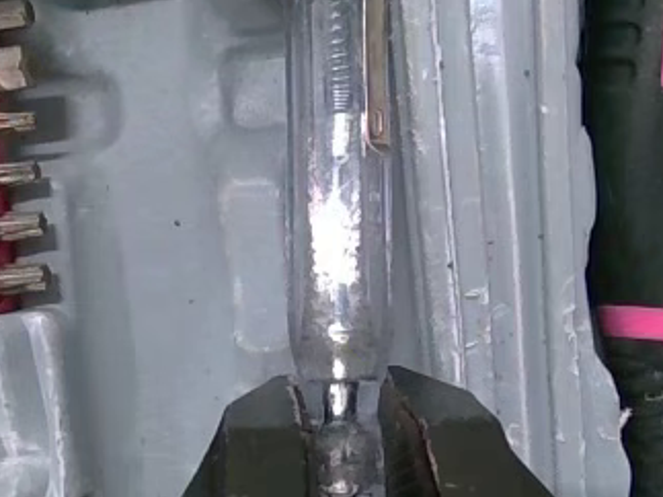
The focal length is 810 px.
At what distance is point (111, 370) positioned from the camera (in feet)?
0.389

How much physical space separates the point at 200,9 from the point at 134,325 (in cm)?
4.7

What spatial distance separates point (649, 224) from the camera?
106mm

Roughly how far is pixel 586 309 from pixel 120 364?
6.7 centimetres

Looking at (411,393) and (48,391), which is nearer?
(411,393)

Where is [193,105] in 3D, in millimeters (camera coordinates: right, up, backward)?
(-21, 21, -120)

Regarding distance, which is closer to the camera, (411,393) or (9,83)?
(411,393)

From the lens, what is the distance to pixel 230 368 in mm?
118

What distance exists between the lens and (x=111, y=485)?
118mm

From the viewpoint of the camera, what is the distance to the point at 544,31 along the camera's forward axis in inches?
4.17

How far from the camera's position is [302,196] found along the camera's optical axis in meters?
0.104

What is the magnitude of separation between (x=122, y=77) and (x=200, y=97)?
0.040ft

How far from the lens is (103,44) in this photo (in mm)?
120

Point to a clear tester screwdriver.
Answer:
(341,231)

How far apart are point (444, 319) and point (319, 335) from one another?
1.7 cm

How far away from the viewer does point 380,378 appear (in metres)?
0.102

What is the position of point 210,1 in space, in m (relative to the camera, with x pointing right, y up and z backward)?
(-0.017, 0.035, -0.116)
